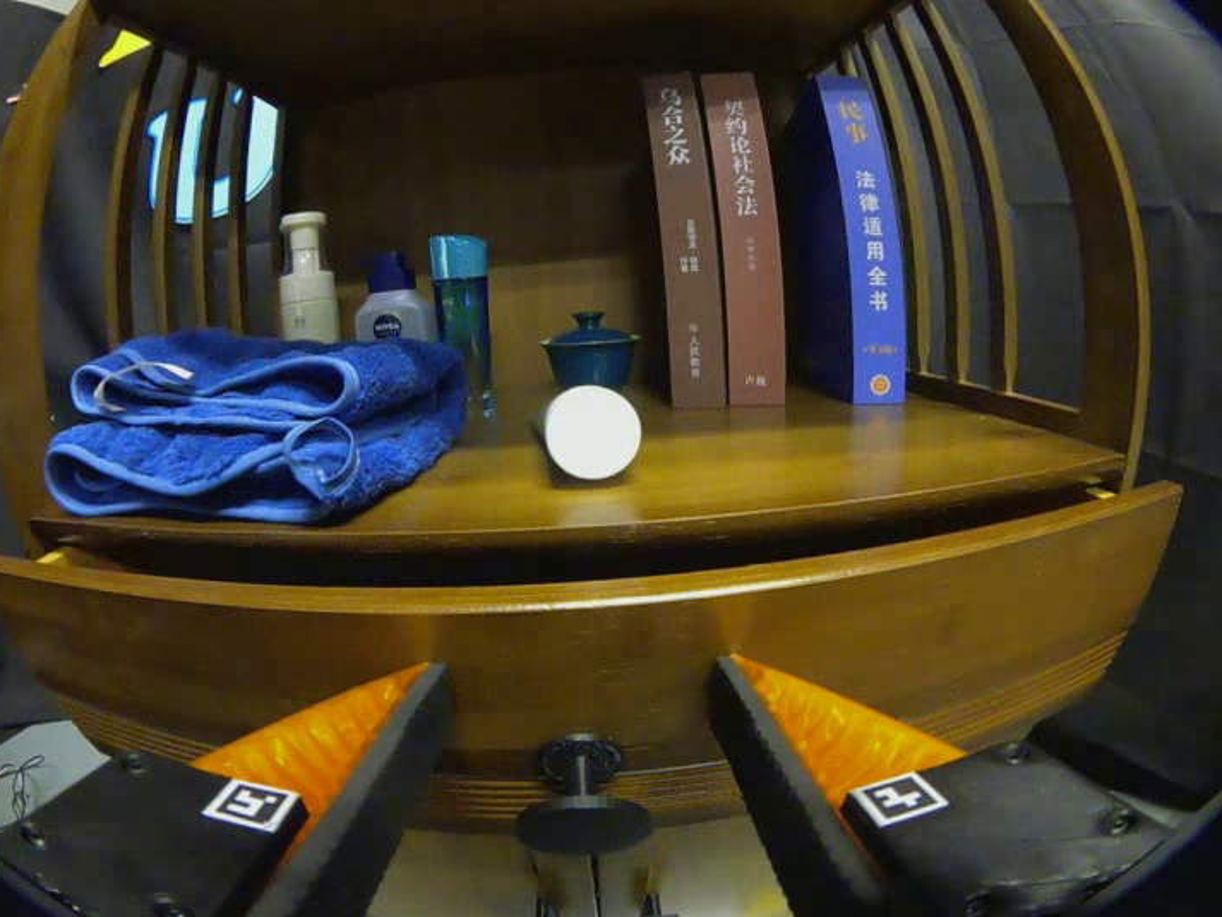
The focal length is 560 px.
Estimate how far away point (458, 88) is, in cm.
42.0
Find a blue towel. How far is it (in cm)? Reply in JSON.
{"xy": [249, 427], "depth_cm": 18.0}
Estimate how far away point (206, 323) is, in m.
0.33
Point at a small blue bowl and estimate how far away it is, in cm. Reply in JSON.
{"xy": [592, 353], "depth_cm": 38.1}
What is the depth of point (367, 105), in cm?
42.0
